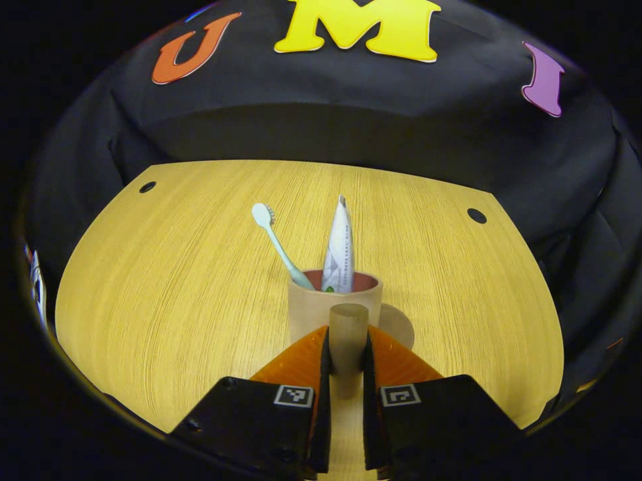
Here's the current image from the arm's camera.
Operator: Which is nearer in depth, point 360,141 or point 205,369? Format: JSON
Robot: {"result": "point 205,369"}
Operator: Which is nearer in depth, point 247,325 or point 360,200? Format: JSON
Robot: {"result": "point 247,325"}
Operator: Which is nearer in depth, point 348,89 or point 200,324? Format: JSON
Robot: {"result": "point 200,324"}
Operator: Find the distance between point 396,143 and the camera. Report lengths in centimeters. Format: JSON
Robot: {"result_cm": 45.6}
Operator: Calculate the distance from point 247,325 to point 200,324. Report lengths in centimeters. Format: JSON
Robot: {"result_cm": 8.1}
